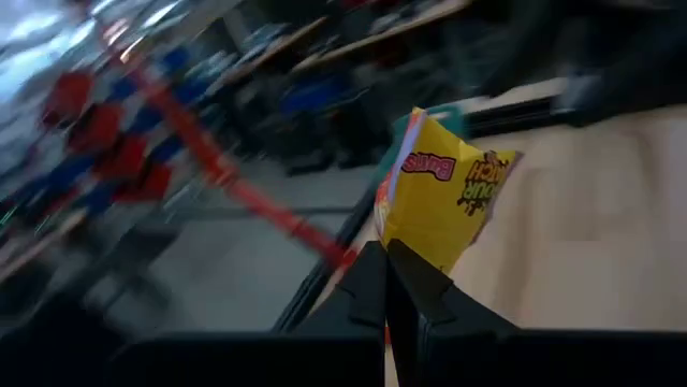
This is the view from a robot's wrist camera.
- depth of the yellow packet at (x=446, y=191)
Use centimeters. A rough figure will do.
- 11 centimeters or so.
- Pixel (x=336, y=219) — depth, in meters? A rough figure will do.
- I'd estimate 2.31 meters.
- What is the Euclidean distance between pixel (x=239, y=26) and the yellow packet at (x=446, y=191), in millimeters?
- Around 4224 millimeters.
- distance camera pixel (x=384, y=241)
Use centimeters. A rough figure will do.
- 10 centimeters from the camera.
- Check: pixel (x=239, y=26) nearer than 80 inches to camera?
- no
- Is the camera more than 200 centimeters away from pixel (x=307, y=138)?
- yes
